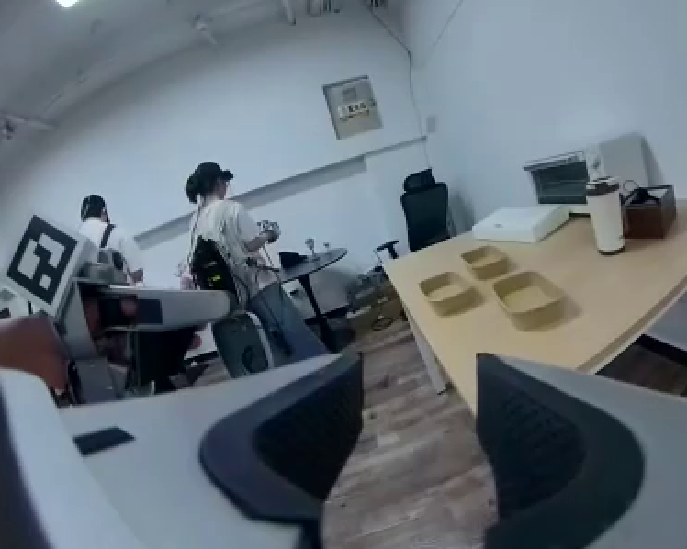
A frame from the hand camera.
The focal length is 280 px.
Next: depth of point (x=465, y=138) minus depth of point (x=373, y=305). Looks like -2.2 feet.
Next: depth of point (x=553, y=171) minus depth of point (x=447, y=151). Looks like -4.7 feet.
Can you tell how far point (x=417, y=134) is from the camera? Approximately 7.8 feet.
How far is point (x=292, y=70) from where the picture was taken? 7.4 feet or so.
